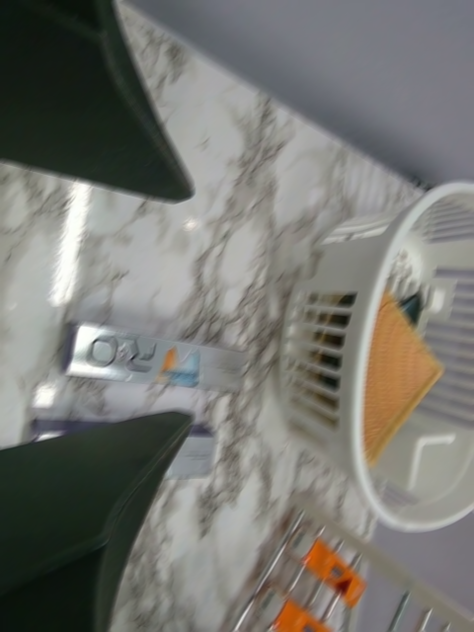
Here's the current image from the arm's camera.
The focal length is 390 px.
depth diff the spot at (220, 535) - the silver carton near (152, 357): 12cm
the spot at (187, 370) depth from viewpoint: 40cm
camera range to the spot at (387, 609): 65cm
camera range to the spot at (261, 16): 39cm
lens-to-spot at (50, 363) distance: 37cm
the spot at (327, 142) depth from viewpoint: 52cm
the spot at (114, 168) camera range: 12cm
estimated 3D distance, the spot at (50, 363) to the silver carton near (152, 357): 10cm
